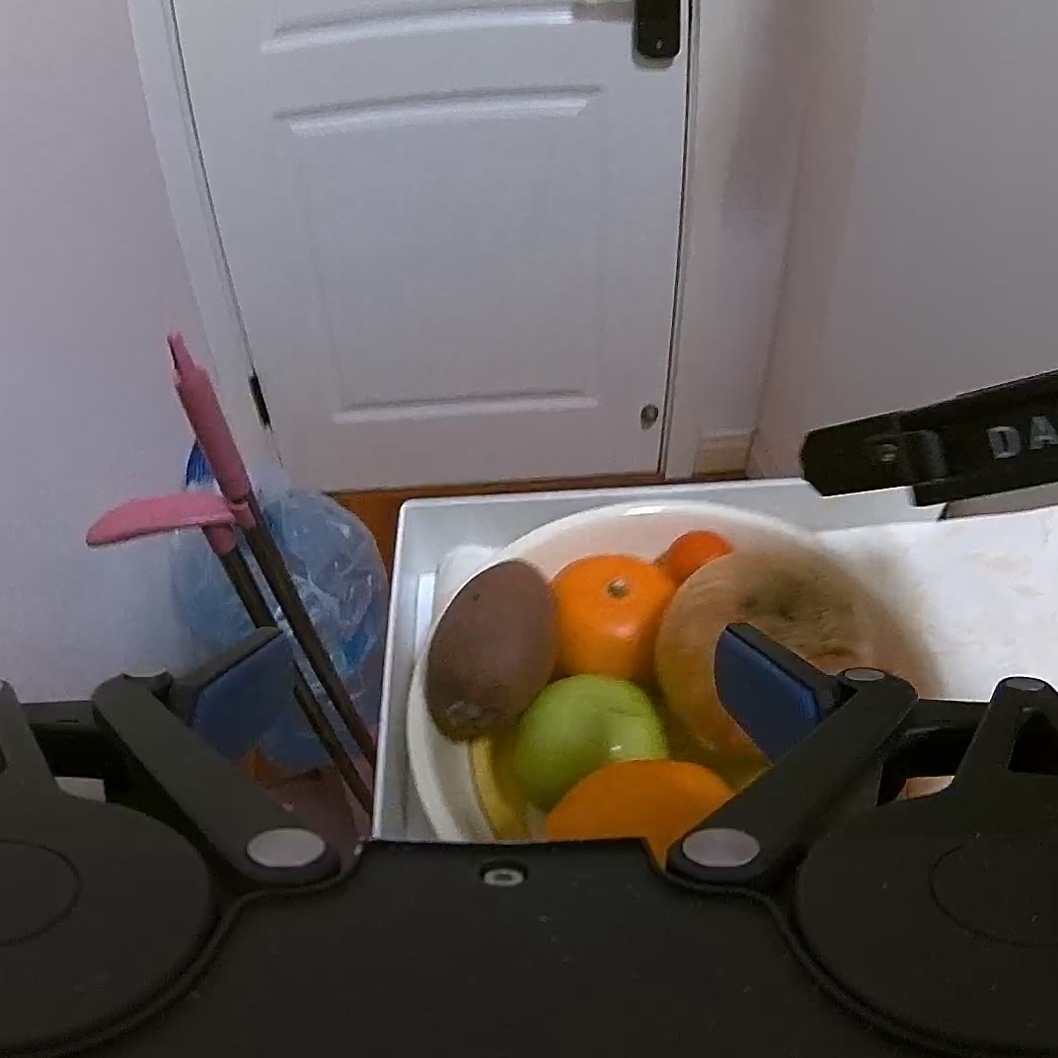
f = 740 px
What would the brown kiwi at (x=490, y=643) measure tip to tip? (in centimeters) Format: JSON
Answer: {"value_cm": 6.3}
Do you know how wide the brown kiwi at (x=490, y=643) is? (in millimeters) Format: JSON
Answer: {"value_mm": 42}
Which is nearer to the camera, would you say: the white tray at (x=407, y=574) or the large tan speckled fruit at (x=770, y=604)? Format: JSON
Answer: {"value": "large tan speckled fruit"}
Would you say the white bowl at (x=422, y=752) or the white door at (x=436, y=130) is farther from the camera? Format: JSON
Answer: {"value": "white door"}
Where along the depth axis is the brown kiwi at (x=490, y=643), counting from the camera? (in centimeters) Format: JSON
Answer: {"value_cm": 23.6}
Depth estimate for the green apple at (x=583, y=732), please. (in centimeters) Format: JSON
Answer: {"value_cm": 21.8}
